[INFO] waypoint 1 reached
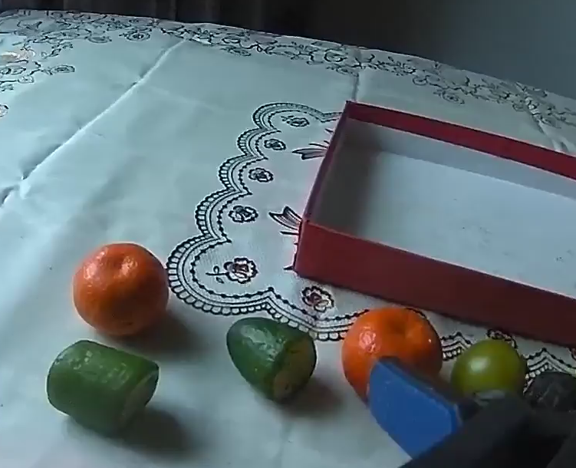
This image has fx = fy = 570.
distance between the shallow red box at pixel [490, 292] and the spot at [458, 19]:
108.6 cm
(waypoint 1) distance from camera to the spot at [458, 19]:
119.5 cm
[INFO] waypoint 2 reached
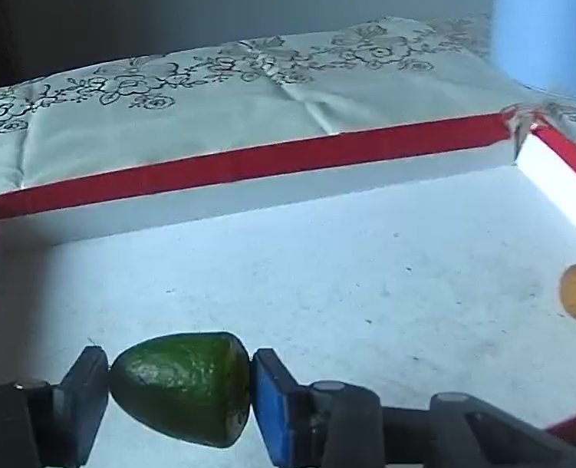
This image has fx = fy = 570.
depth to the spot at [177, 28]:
109.1 cm
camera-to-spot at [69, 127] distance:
39.6 cm
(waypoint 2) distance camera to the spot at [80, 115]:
41.3 cm
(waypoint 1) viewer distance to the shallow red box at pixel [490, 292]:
27.9 cm
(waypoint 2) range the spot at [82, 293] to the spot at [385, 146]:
17.6 cm
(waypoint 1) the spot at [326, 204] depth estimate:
36.7 cm
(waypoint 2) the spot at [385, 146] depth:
31.0 cm
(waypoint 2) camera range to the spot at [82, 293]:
25.0 cm
